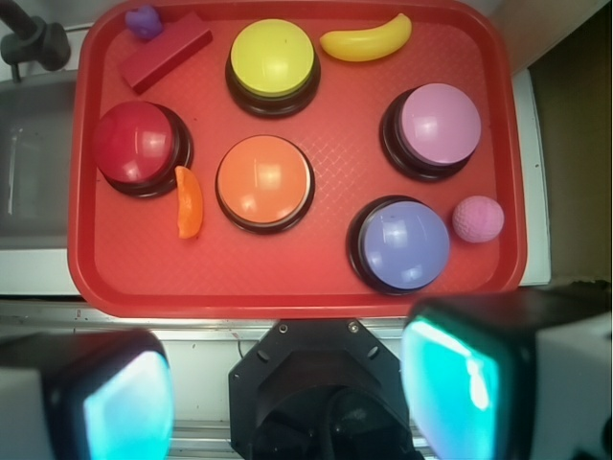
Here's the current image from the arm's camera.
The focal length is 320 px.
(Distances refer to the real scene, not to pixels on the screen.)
[INFO] straight-line distance the spot at pixel column 452, row 190 to the spot at pixel column 186, row 327: 27 cm
[INFO] the red tray located at column 287, row 287 depth value: 28 cm
